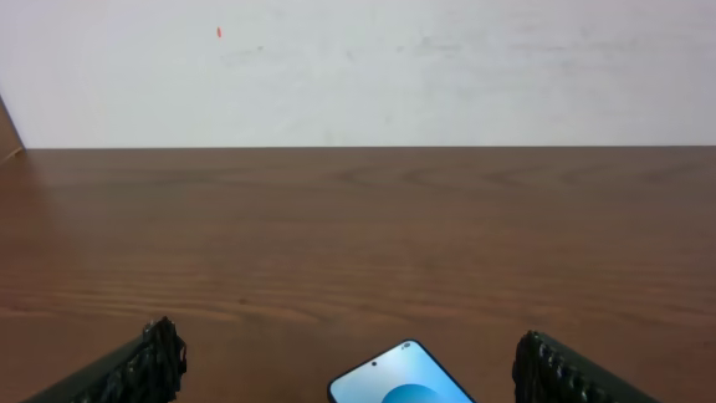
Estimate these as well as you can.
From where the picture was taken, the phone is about 25.3 centimeters away.
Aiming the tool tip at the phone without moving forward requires 3.1 centimeters to the right and 14.4 centimeters down.
